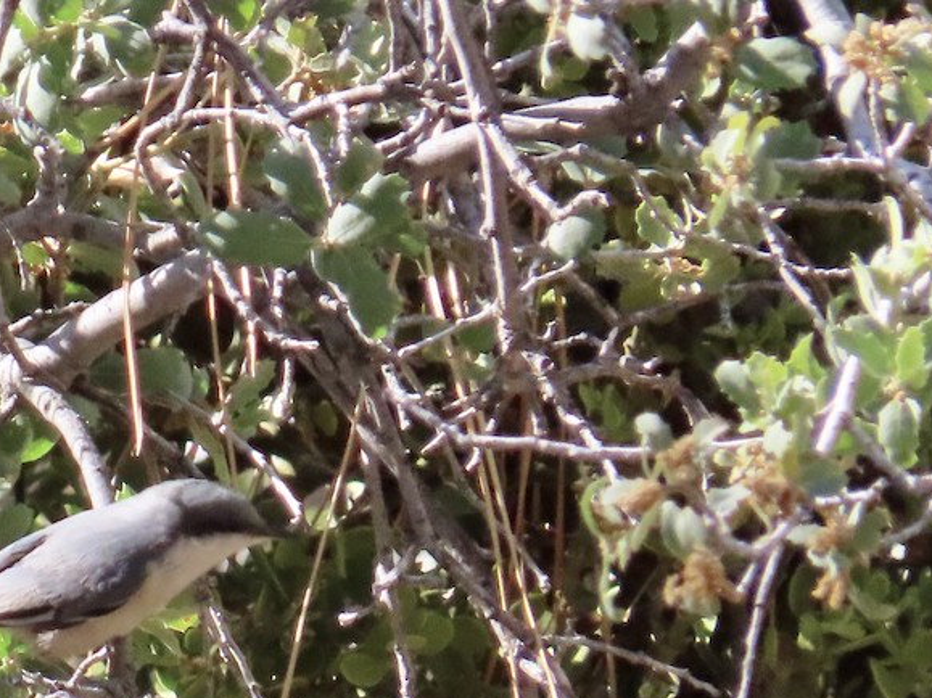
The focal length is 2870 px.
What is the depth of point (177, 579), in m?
0.785
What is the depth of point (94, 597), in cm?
80.8
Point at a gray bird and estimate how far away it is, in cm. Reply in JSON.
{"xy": [102, 570], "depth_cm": 79.7}
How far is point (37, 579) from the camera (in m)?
0.798
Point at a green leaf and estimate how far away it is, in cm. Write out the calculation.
Pixel: (255, 240)
Edges: (197, 230), (311, 248)
Size in pixels = sqrt((311 - 197)^2 + (248 - 230)^2) = 115 px
Physical size: about 2.5 cm
Depth = focal length * physical size / size in pixels = 2870 * 2.5 / 115 = 62.4 cm
